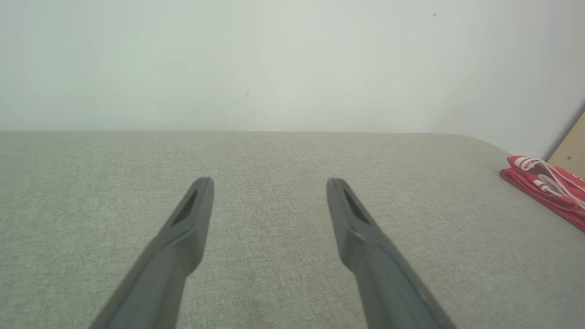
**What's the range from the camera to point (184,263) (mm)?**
~76 millimetres.

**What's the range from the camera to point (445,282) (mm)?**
~206 millimetres.

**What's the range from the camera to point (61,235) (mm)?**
~156 millimetres.

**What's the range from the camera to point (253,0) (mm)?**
~456 millimetres.

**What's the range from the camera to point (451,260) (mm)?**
~227 millimetres.

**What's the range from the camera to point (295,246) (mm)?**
~198 millimetres.

